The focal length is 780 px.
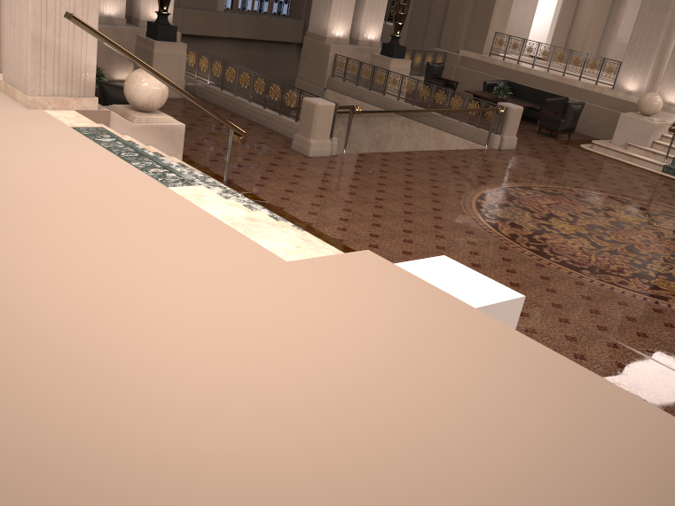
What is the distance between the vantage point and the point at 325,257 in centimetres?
543

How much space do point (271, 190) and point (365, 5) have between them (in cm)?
1013

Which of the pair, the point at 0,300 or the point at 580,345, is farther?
the point at 580,345

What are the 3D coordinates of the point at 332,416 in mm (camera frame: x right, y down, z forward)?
(-24, 748, 3535)

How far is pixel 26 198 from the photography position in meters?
5.44

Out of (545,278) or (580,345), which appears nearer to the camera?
(580,345)

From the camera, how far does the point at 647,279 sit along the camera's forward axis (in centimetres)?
946

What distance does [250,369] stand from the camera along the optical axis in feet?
12.4

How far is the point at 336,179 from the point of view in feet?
36.6

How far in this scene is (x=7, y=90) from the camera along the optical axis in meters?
8.15

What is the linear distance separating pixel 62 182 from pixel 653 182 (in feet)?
39.6

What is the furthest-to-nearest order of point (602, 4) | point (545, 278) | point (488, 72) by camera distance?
point (602, 4) > point (488, 72) > point (545, 278)

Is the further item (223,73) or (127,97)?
(223,73)

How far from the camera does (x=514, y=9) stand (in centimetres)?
2680

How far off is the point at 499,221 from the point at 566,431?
279 inches

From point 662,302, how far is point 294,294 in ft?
18.4

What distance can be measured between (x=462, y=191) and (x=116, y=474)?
946cm

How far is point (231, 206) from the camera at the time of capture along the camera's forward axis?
20.1 ft

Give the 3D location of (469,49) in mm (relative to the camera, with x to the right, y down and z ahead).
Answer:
(3510, -5407, 21475)

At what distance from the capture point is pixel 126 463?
116 inches

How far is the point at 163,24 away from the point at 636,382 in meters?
10.6

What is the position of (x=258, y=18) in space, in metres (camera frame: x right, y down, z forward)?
(-2.45, -7.21, 24.68)

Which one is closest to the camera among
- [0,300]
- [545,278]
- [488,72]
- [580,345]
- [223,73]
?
[0,300]
